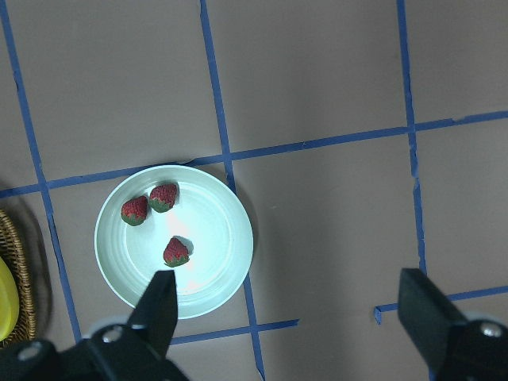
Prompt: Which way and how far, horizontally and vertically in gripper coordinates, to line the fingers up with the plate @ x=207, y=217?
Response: 8.7 centimeters to the left, 6.5 centimeters down

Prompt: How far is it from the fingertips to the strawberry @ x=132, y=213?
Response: 33.8 centimeters

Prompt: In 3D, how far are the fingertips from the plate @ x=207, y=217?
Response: 33.2 centimeters

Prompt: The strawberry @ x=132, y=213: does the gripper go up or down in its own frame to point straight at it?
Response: down

